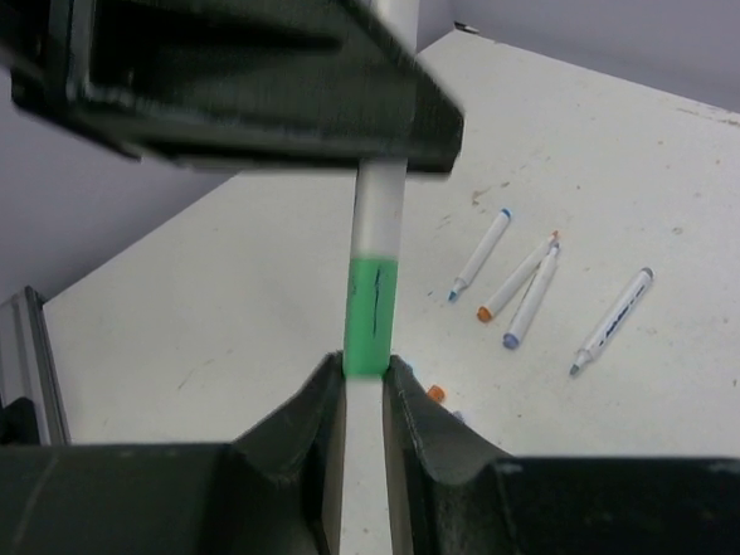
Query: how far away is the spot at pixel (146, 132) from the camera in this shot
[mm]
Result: 105 millimeters.
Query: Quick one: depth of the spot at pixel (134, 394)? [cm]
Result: 47.9 centimeters.
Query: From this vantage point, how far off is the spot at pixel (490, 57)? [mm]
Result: 674 millimeters.
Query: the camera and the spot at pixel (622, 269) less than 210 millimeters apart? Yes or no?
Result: No.
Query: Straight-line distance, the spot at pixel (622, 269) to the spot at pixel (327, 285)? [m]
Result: 0.266 meters.
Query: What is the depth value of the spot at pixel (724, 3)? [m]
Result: 0.455 meters.
